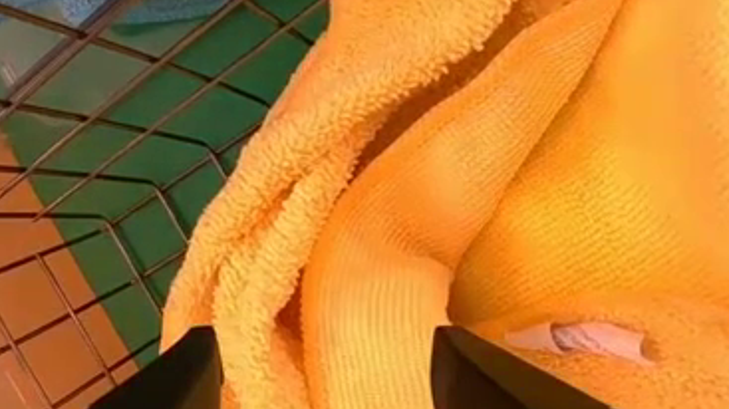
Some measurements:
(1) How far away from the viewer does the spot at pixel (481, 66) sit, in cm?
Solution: about 15.8 cm
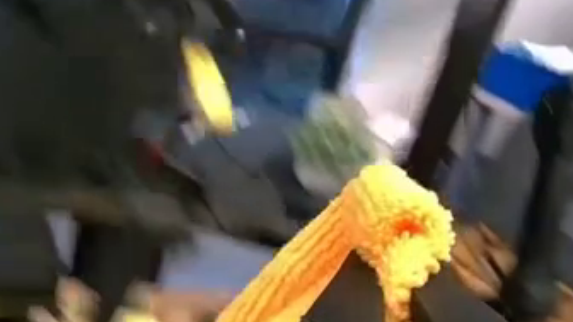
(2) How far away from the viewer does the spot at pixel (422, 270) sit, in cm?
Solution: about 8.7 cm
